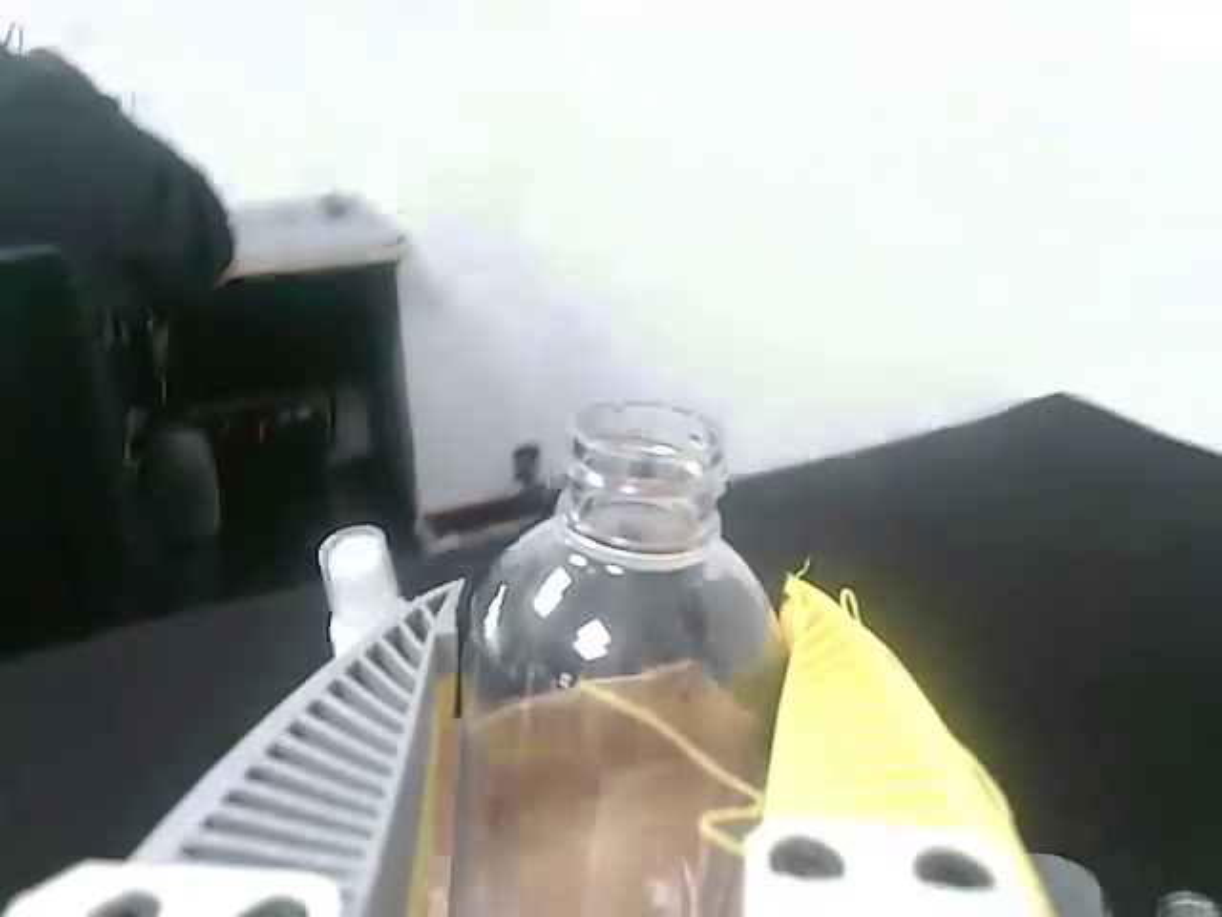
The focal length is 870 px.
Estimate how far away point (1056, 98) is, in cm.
73.7
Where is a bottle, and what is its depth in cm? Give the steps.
Location: (625, 650)
Endpoints: (463, 656), (783, 668)
Size in the image = sqrt((783 - 463)^2 + (668 - 656)^2) = 320 px
Physical size: about 4.2 cm
Depth = focal length * physical size / size in the image = 870 * 4.2 / 320 = 11.4 cm
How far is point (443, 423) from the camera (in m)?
1.771
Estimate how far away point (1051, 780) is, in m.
0.384
